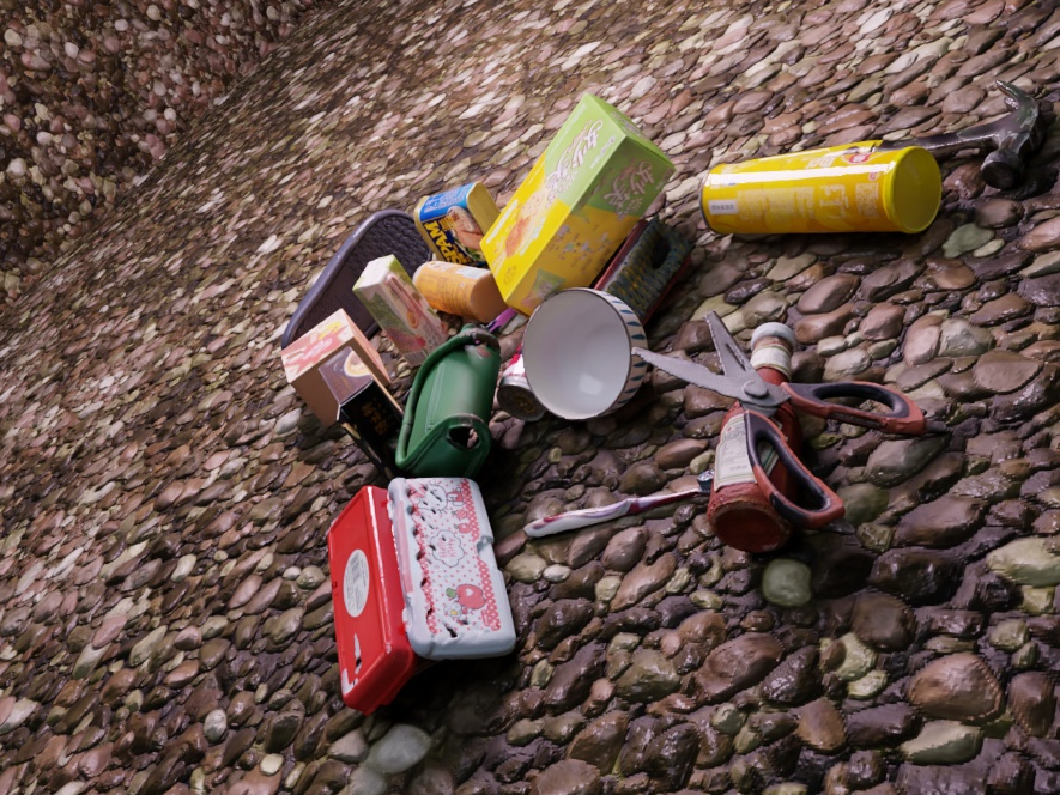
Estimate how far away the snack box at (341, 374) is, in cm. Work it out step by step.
Edge pixels: (329, 315), (383, 389)
Physical size across the line of sight ~ 10.7 cm
Apparent size = sqrt((383 - 329)**2 + (389 - 315)**2) = 92 px
Focal length ~ 1100 px
Depth = focal length * physical size / apparent size = 1100 * 10.7 / 92 = 127.9 cm
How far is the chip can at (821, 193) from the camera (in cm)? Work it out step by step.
Edge pixels: (701, 190), (942, 189)
Physical size across the line of sight ~ 21.8 cm
Apparent size = sqrt((942 - 701)**2 + (190 - 189)**2) = 241 px
Depth = focal length * physical size / apparent size = 1100 * 21.8 / 241 = 99.5 cm
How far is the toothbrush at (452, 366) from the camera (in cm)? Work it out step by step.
Edge pixels: (406, 398), (505, 398)
Physical size across the line of sight ~ 10.7 cm
Apparent size = 505 - 406 = 99 px
Depth = focal length * physical size / apparent size = 1100 * 10.7 / 99 = 118.9 cm
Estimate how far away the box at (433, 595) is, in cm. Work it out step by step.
Edge pixels: (370, 484), (370, 714)
Physical size across the line of sight ~ 18.4 cm
Apparent size = 714 - 484 = 230 px
Depth = focal length * physical size / apparent size = 1100 * 18.4 / 230 = 88.0 cm
